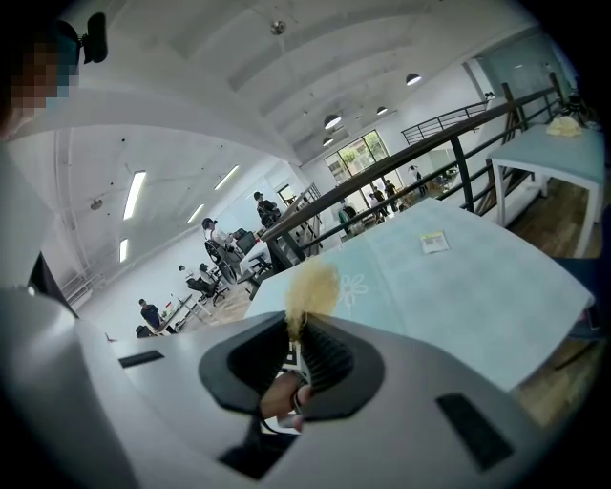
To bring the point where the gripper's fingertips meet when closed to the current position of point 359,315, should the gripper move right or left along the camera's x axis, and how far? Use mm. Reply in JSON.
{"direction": "right", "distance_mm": 187}

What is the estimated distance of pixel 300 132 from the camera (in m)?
5.135

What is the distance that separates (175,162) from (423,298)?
471.6cm

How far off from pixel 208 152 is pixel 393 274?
195.15 inches

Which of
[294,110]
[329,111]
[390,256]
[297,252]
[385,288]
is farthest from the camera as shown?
[329,111]

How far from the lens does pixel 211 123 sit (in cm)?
99.8

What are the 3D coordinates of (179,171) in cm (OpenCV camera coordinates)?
(-332.9, -203.4, 312.8)

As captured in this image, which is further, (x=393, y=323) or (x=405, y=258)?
(x=405, y=258)

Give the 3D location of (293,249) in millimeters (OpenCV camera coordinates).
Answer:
(-36, 45, 1054)

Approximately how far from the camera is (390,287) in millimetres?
386

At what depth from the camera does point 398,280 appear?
1.270 ft

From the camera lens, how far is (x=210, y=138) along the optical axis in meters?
2.899

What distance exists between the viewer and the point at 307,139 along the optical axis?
5.709 m

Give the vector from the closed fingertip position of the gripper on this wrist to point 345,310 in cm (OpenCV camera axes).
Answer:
(15.8, 16.4, 32.1)

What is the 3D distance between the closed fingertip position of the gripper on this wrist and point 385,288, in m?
0.410

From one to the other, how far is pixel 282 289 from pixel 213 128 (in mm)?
1606

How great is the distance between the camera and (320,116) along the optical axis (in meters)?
4.621

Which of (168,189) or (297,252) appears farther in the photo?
(168,189)

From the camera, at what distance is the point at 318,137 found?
5.582m

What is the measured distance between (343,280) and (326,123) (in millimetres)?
4135

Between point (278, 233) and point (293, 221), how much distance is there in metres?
0.146

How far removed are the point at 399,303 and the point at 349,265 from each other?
286 mm

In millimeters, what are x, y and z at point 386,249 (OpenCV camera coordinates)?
(355, 25, 529)

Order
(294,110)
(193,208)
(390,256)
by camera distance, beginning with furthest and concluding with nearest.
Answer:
(193,208) → (294,110) → (390,256)

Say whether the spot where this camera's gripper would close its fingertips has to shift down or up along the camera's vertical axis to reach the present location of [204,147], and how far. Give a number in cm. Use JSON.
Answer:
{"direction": "up", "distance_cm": 263.9}

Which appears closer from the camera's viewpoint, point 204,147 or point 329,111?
point 204,147

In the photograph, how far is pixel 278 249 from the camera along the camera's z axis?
1.093 m
